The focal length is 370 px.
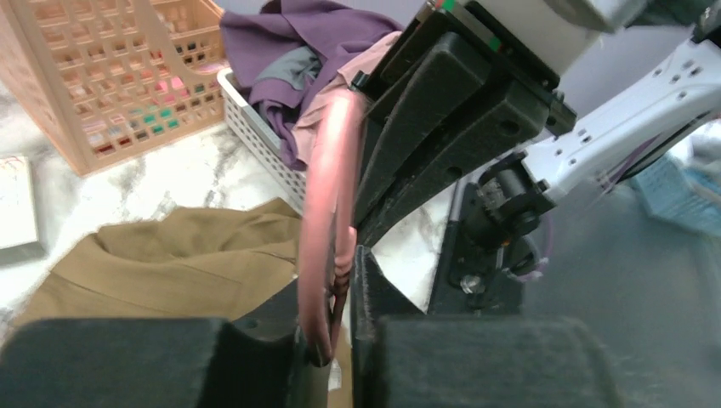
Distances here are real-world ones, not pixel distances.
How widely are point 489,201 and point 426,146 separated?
32.3 cm

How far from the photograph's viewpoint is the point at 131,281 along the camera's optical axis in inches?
12.05

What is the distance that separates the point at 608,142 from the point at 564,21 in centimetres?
32.1

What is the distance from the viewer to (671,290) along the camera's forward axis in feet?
2.026

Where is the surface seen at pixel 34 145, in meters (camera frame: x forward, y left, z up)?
(0.434, 0.393, 0.075)

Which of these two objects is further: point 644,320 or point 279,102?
point 644,320

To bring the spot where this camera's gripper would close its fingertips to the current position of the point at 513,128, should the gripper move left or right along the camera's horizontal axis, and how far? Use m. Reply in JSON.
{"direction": "right", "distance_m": 0.065}

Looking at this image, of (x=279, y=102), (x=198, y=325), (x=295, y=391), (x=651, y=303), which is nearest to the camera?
(x=198, y=325)

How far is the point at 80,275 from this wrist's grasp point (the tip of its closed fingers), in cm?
28.1

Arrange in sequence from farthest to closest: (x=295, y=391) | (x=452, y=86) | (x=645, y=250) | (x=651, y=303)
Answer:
1. (x=645, y=250)
2. (x=651, y=303)
3. (x=452, y=86)
4. (x=295, y=391)

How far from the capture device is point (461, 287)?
0.491 metres

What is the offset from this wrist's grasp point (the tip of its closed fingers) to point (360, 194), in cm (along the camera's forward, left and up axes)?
(2.5, -0.5, 2.6)

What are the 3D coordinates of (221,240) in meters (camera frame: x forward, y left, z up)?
(0.397, 0.154, -0.034)

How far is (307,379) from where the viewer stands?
0.252 ft

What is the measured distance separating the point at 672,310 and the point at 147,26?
0.829m

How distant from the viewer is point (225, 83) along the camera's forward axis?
1.523ft

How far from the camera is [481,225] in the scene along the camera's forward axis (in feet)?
1.662

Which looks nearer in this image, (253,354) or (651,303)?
(253,354)

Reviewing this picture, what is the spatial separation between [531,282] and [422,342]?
567 mm

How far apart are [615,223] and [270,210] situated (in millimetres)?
622

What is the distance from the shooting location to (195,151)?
0.497m

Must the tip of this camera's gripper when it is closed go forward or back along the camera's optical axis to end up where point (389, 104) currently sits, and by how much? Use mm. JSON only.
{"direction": "forward", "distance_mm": 29}

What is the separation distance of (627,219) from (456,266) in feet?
1.390

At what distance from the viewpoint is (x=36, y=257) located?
0.362 metres

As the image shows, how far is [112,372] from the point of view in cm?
3.1

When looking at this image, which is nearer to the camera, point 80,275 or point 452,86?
point 452,86

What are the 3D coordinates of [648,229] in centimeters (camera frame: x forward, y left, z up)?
(69.7, -54.4, -3.9)
